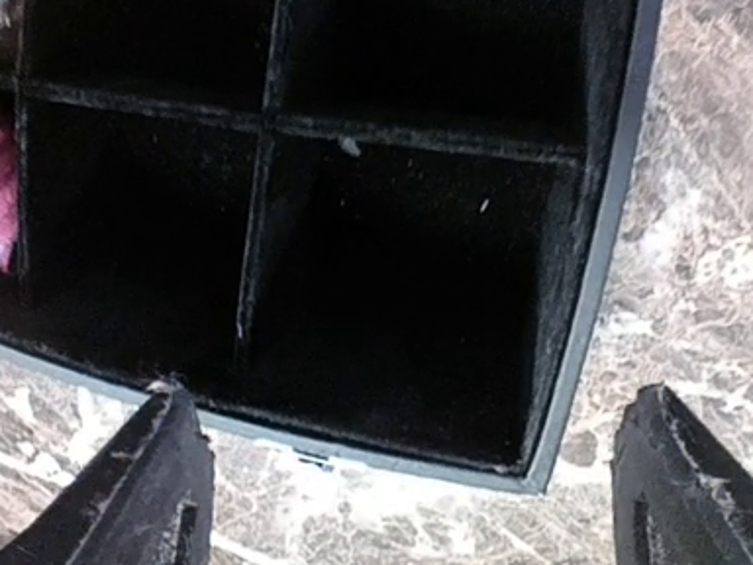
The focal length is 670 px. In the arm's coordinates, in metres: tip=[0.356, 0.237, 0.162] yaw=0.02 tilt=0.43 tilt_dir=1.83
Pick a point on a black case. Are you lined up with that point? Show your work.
Black case: at (324, 87)
Where the gripper would land: (465, 199)
Error right in the image ≈ -0.044 m
Error up in the image ≈ 0.038 m
Image right, in the arm's axes = (cos(yaw), sin(yaw)) = (cos(0.02), sin(0.02)) = (1.000, 0.020)
Image up, in the arm's axes = (-sin(yaw), cos(yaw)) = (-0.020, 1.000)
Move = error right * image right + error up * image up = -0.044 * (1.000, 0.020) + 0.038 * (-0.020, 1.000) = (-0.045, 0.037) m
Goal = tip + move = (0.356, 0.237) + (-0.045, 0.037) = (0.311, 0.274) m
Distance to move = sqrt((-0.045)^2 + 0.037^2) = 0.058 m
Lined up (within 0.02 m)? 0.058 >= 0.02, so no
